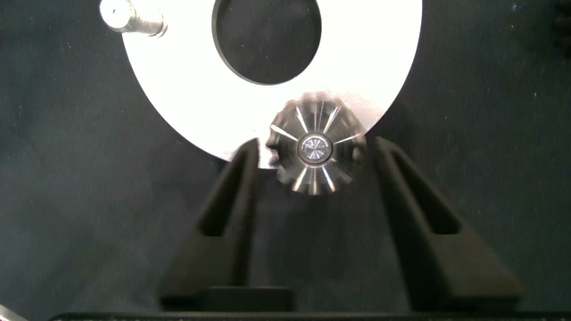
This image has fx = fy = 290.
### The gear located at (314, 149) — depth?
The camera is 11.4 cm from the gear located at (314, 149).

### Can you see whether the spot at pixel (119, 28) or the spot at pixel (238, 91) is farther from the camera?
The spot at pixel (238, 91), I'd say.

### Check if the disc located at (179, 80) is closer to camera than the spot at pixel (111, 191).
Yes

